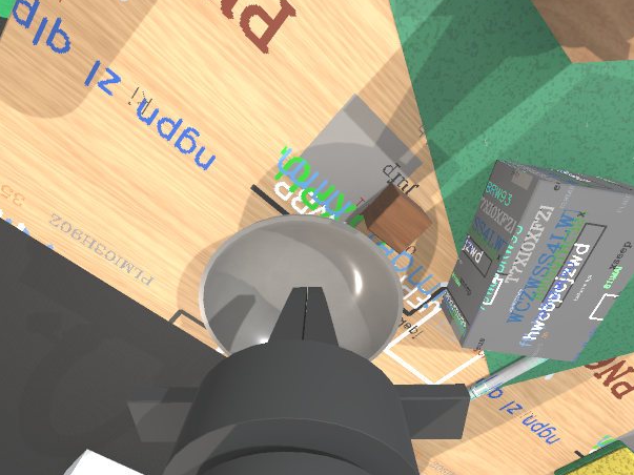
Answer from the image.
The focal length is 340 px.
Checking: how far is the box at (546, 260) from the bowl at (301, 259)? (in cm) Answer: Approximately 14.4 centimetres
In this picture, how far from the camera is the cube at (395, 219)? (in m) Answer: Approximately 0.193 metres
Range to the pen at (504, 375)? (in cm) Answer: Approximately 27.1 centimetres
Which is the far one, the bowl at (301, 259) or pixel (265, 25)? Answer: The bowl at (301, 259)
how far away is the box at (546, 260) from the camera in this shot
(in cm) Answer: Approximately 18.1 centimetres
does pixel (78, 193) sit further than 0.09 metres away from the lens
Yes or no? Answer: Yes
